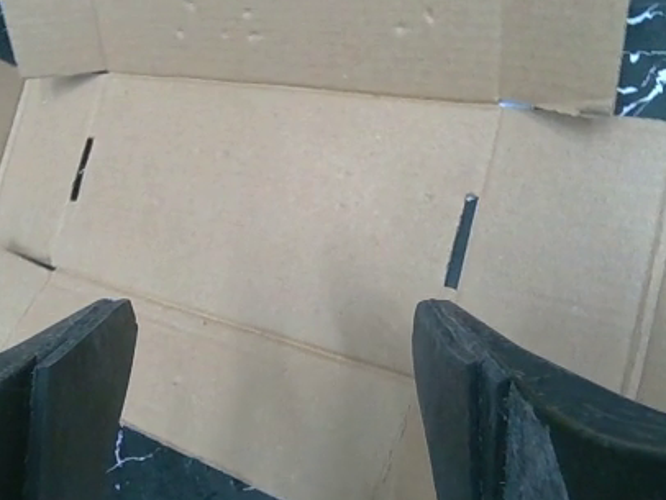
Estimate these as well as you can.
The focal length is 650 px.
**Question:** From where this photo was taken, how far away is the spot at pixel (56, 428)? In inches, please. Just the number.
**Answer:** 4.1

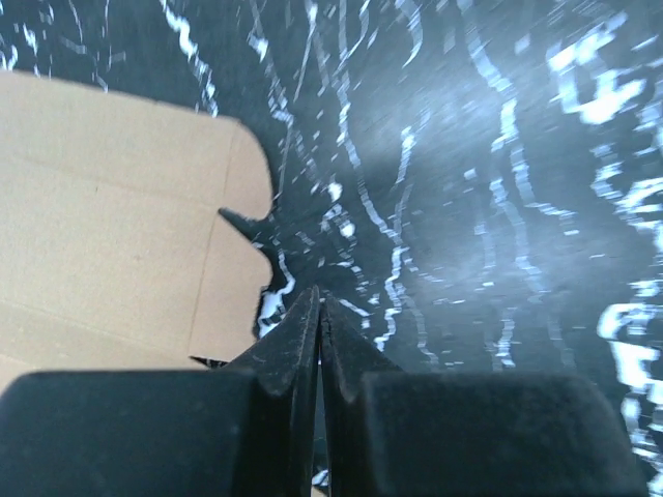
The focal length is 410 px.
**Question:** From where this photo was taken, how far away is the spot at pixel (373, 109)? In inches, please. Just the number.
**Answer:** 8.1

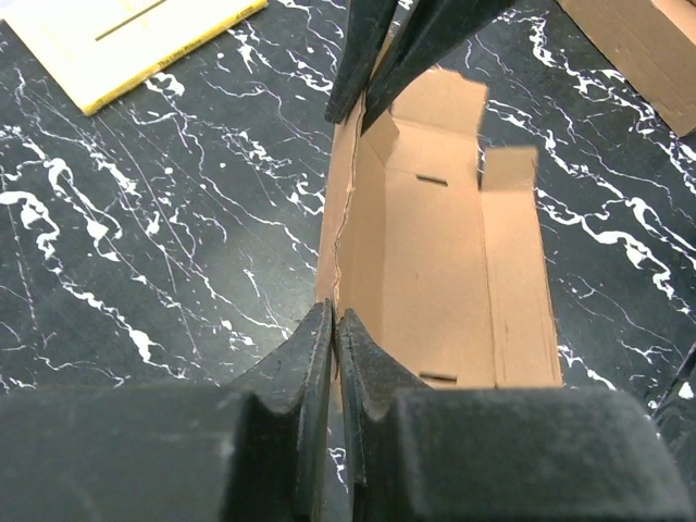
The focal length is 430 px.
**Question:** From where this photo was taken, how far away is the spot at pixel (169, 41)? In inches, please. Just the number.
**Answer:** 16.2

